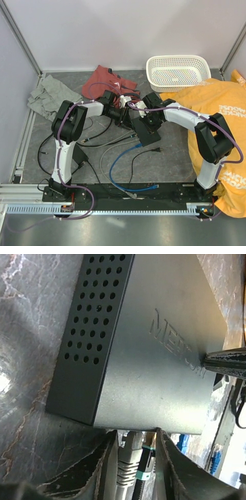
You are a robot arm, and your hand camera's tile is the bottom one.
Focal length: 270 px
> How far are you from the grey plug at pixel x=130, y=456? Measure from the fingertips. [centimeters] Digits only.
1.2
